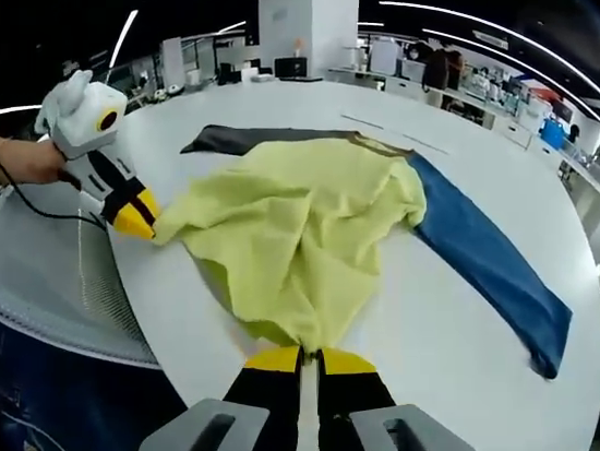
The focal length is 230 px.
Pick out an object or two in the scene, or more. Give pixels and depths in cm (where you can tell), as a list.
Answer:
- white pillar (310, 3)
- template (484, 249): 19.9 cm
- round white table (472, 317): 14.4 cm

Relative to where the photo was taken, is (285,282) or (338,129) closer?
(285,282)

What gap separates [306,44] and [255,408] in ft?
10.466

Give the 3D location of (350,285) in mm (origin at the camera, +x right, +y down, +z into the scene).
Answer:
(40, 47, 173)

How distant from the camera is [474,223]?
23.3 cm

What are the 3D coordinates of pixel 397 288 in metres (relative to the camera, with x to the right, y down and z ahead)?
(0.081, 0.052, 0.175)

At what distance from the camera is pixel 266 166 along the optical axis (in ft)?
1.001

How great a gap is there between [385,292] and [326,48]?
10.549 feet

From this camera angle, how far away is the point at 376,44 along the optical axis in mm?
1798

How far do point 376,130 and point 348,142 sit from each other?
0.586 ft

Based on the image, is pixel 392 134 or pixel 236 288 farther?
pixel 392 134

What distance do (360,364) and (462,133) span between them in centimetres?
72.2

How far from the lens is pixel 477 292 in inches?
6.27

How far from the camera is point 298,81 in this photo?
3.546 feet

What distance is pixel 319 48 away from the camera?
2280 mm

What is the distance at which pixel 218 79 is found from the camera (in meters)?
1.278

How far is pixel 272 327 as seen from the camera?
152mm
